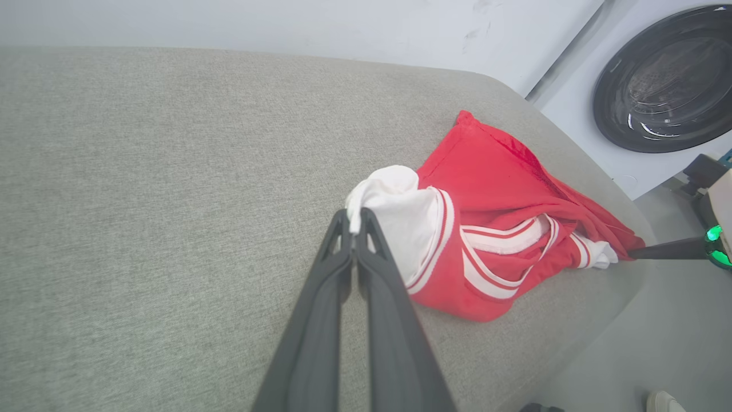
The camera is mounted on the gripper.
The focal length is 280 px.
In this picture, how far from the camera is point [171, 248] (cm)? A rough figure will do.
Answer: about 19 centimeters
Say the depth of point [363, 81]. Use cm. A rough figure will do.
Answer: about 42 centimeters
Distance from camera: which is greater, point [636, 167] or point [247, 99]?
Answer: point [636, 167]
